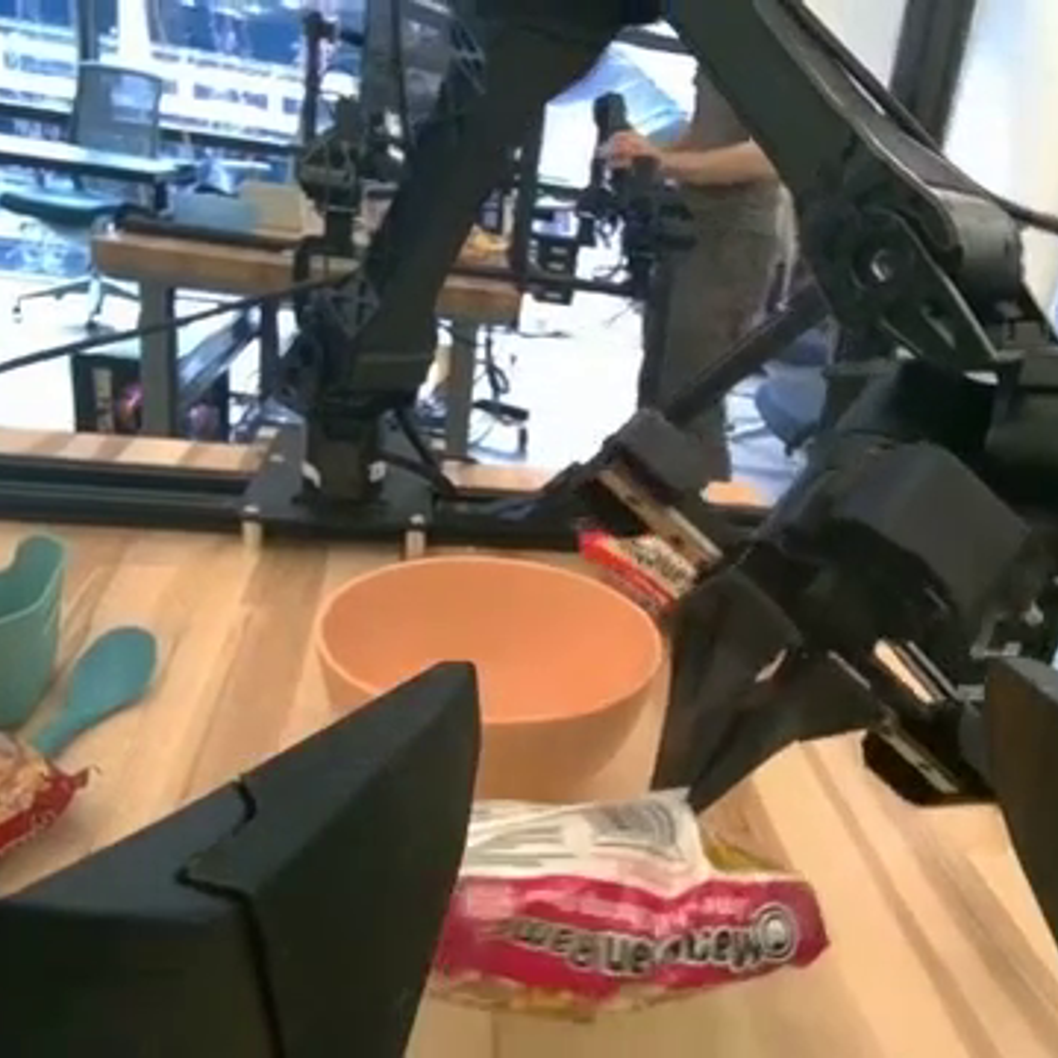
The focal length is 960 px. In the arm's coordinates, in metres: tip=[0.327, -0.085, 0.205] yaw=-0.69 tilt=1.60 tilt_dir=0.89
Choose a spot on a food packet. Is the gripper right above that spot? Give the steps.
Food packet: at (618, 915)
Where the gripper would land: below the image
Error right in the image ≈ -0.006 m
Error up in the image ≈ 0.097 m
Image right, in the arm's axes = (cos(yaw), sin(yaw)) = (cos(-0.69), sin(-0.69)) = (0.771, -0.637)
Image up, in the arm's axes = (-sin(yaw), cos(yaw)) = (0.637, 0.771)
Move = error right × image right + error up × image up = -0.006 × (0.771, -0.637) + 0.097 × (0.637, 0.771) = (0.057, 0.079) m
Target = tip + move = (0.327, -0.085) + (0.057, 0.079) = (0.384, -0.006) m
Distance to move = √(0.057² + 0.079²) = 0.097 m
Lined up (within 0.02 m)? 0.097 ≥ 0.02, so no
